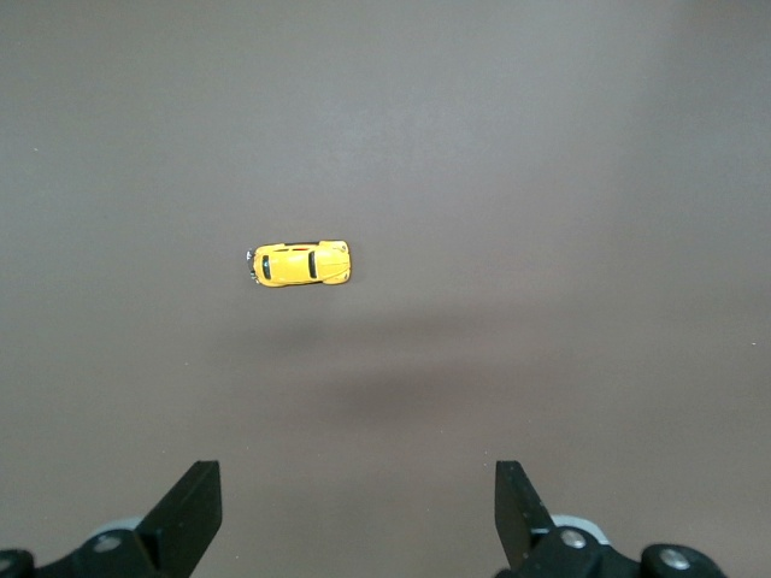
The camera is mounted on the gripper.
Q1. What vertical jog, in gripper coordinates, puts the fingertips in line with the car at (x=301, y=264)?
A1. up by 6.5 cm

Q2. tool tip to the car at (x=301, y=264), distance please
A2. 35.4 cm

